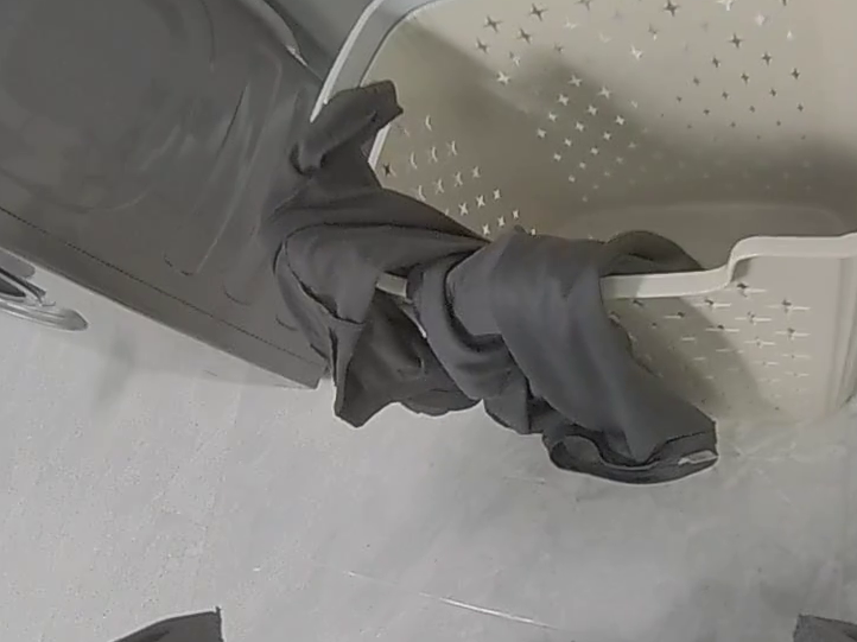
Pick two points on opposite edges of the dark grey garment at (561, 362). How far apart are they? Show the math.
Physical size ≈ 34.9 cm
Endpoints: (277, 200), (715, 450)
Size in pixels = √((715 - 277)² + (450 - 200)²) = 504 px
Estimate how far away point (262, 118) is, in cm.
71.0
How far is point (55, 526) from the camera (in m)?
1.056
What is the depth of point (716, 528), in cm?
52.8
